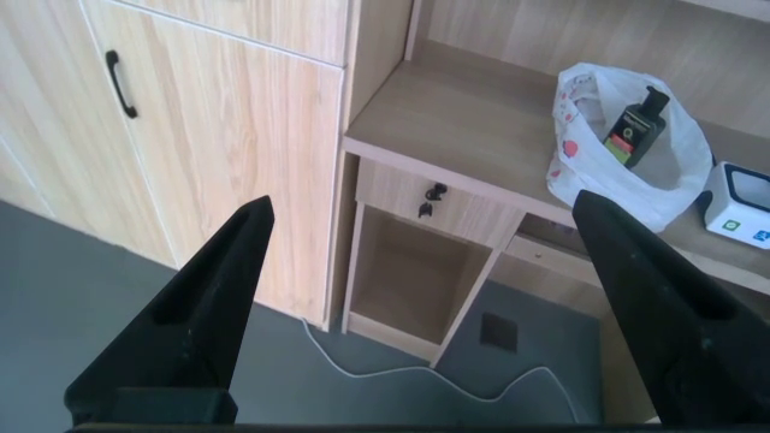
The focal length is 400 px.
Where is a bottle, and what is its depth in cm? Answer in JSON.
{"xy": [640, 125], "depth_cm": 57.8}
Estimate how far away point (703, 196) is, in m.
0.584
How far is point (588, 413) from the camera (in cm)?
96.2
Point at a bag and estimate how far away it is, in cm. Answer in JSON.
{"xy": [656, 190], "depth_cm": 46.8}
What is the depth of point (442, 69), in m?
0.745
